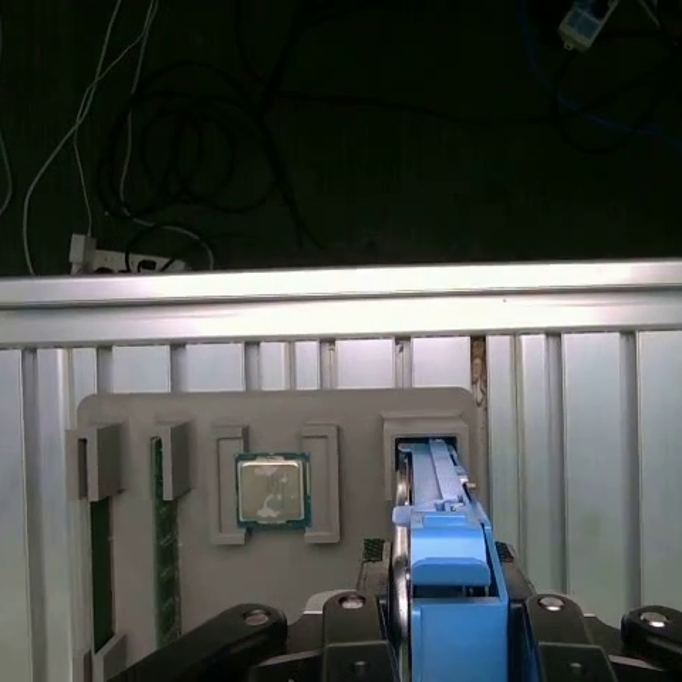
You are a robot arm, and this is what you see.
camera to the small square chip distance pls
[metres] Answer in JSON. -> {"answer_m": 0.278}
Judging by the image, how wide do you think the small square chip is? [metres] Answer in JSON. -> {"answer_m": 0.035}
